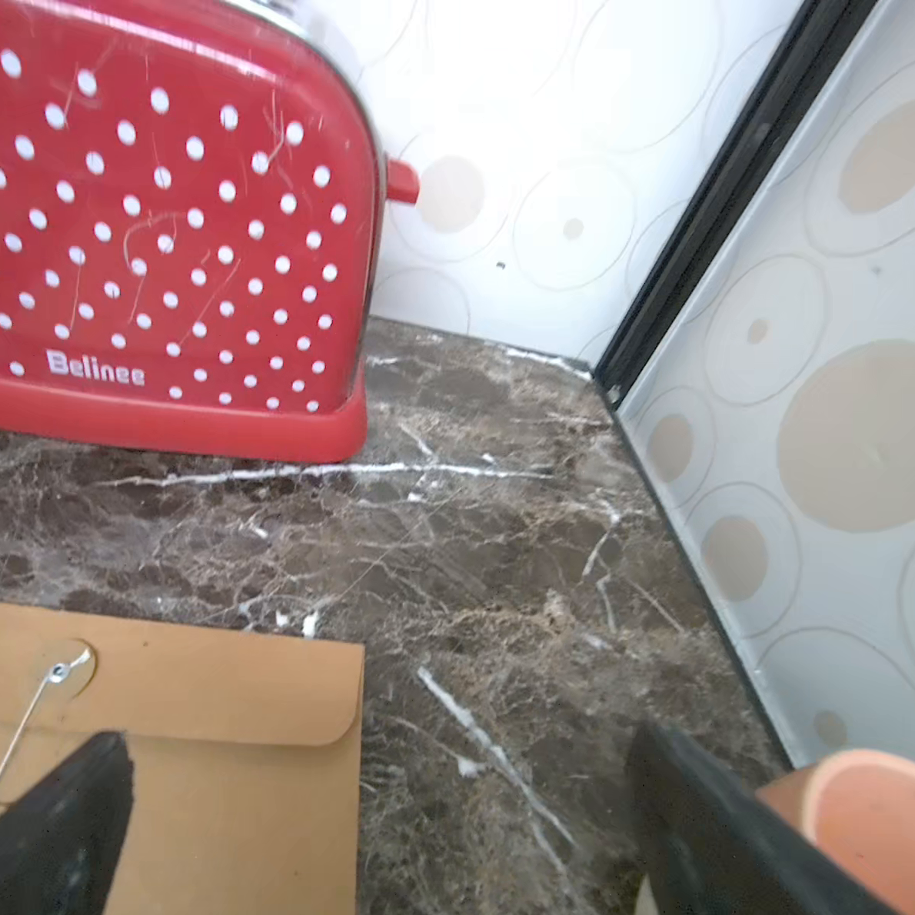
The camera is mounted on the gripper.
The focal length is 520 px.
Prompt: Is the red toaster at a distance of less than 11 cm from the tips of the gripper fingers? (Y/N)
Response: N

